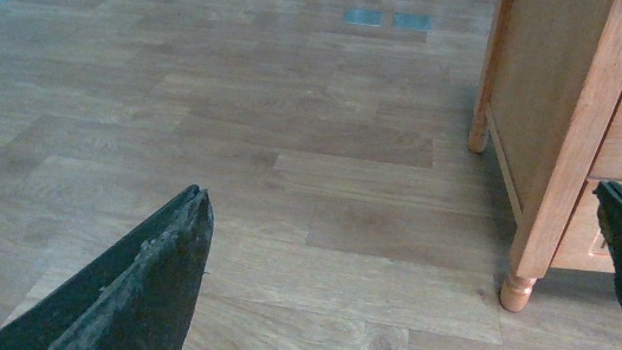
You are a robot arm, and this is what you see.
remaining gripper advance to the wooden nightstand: 0.320 meters
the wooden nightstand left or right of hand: right
